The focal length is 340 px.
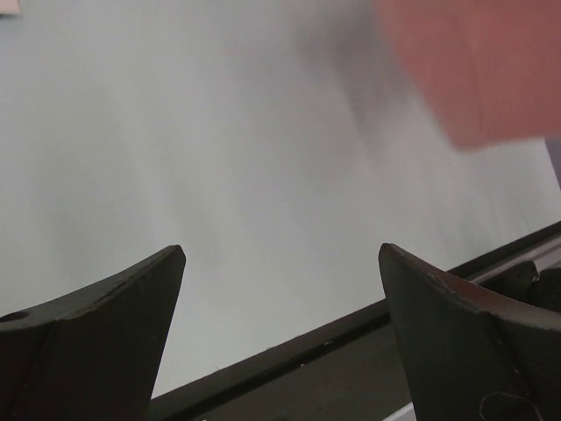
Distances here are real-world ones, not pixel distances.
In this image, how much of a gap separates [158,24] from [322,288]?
1.348ft

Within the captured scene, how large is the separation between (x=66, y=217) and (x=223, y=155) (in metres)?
0.194

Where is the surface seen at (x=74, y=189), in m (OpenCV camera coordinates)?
(-0.230, -0.025, 0.381)

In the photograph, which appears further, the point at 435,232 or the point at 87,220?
the point at 435,232

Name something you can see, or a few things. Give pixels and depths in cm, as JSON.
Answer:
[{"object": "black rail", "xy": [289, 368], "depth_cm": 44.4}]

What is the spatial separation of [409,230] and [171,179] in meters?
0.365

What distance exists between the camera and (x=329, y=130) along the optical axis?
50.7 centimetres

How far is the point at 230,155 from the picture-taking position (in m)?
0.449

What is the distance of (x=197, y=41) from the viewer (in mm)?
454

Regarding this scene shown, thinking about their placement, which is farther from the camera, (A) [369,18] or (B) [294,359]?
(A) [369,18]

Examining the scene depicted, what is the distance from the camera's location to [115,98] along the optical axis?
0.408 m

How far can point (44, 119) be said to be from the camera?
378mm

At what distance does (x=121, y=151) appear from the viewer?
1.322 feet

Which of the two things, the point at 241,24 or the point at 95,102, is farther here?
the point at 241,24

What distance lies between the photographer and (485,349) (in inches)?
2.84

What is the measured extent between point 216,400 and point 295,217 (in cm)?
24.7

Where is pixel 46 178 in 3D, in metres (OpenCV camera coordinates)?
(-0.256, -0.036, 0.373)

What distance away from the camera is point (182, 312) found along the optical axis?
40.4cm
